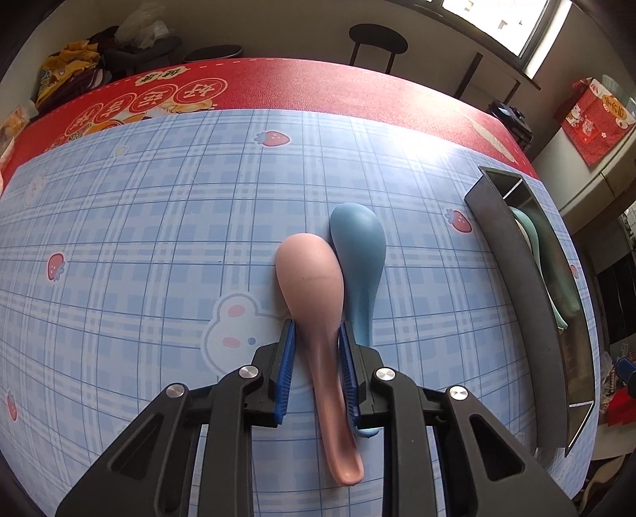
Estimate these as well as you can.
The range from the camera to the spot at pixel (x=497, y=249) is 17.3cm.
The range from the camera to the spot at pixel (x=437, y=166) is 21.7cm.
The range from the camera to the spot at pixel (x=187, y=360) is 11.1cm.
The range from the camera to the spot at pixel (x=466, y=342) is 14.0cm.
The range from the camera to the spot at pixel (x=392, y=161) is 20.5cm.
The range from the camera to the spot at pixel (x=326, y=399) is 10.8cm.
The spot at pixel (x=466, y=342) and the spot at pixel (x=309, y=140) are 20.6cm apart.
